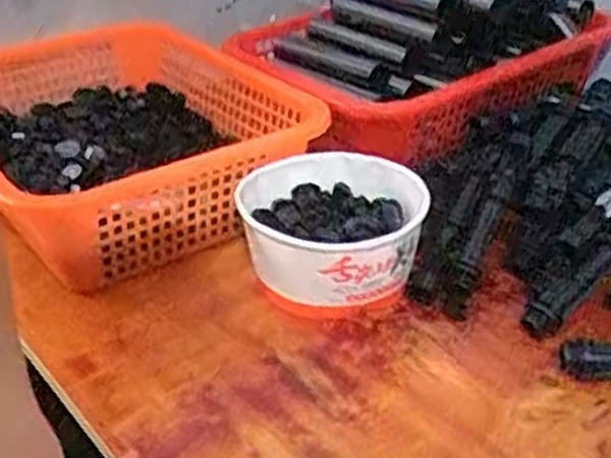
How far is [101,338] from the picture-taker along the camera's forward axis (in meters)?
0.53

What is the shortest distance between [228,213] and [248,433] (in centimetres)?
19.8

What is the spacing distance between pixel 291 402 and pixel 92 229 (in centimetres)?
18.2

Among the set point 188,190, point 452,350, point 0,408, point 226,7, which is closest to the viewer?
point 0,408

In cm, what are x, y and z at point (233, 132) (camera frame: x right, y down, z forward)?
(-6.5, -8.7, 73.3)

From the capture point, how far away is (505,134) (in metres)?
0.65

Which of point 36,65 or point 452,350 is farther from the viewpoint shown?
point 36,65

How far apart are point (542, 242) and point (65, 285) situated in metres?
0.33

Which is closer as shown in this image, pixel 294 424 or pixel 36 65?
pixel 294 424

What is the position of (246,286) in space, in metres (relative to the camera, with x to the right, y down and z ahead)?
(-0.042, 0.041, 0.580)

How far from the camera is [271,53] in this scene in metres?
0.81

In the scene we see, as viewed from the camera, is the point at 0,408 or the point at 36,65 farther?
the point at 36,65

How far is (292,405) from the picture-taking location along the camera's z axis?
469 mm

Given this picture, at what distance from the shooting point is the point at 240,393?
1.576 ft

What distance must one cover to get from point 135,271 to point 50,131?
0.808 ft

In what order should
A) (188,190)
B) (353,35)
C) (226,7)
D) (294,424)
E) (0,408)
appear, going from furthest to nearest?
1. (226,7)
2. (353,35)
3. (188,190)
4. (294,424)
5. (0,408)

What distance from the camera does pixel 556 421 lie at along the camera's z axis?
44.8 centimetres

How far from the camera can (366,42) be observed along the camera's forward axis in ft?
2.51

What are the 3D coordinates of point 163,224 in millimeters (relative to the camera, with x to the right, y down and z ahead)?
(-100, -3, 576)

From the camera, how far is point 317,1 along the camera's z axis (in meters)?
0.90

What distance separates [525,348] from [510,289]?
0.210 feet

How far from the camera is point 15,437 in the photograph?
24.4 centimetres

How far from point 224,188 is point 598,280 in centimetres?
26.5
